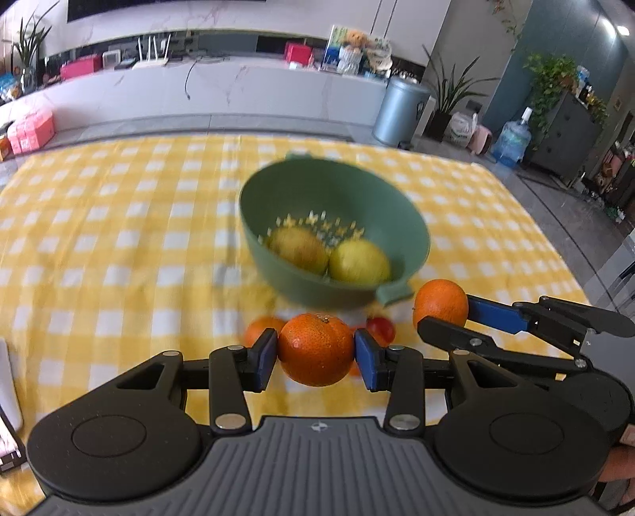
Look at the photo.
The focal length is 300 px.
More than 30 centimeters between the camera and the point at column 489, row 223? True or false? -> True.
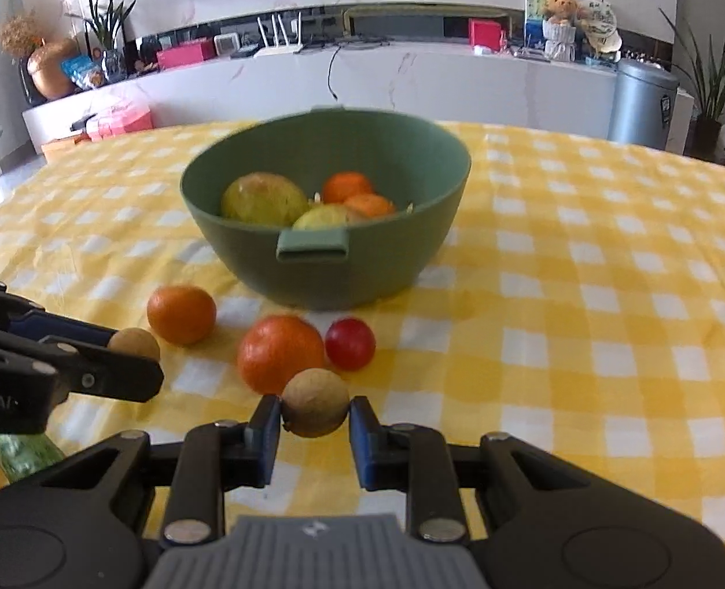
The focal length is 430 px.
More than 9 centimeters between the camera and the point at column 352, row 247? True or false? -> True.
